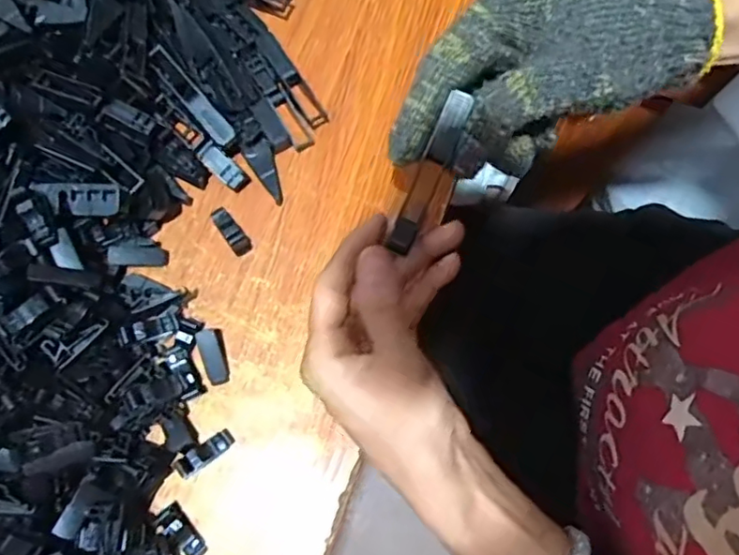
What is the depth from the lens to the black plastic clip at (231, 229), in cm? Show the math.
Opposite edges: (216, 209), (247, 253)
Physical size parallel to the image plane ≈ 3.1 cm
Apparent size = √((247 − 216)² + (253 − 209)²) = 54 px
Focal length ≈ 580 px
Distance from the camera = focal length × physical size / apparent size = 580 × 3.1 / 54 = 33.3 cm
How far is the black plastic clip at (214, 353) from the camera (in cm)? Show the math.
Opposite edges: (206, 328), (218, 385)
Physical size parallel to the image plane ≈ 3.1 cm
Apparent size = √((218 − 206)² + (385 − 328)²) = 58 px
Distance from the camera = focal length × physical size / apparent size = 580 × 3.1 / 58 = 31.0 cm
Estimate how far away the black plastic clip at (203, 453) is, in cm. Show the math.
Opposite edges: (176, 471), (230, 433)
Physical size parallel to the image plane ≈ 3.4 cm
Apparent size = √((230 − 176)² + (471 − 433)²) = 66 px
Distance from the camera = focal length × physical size / apparent size = 580 × 3.4 / 66 = 29.9 cm
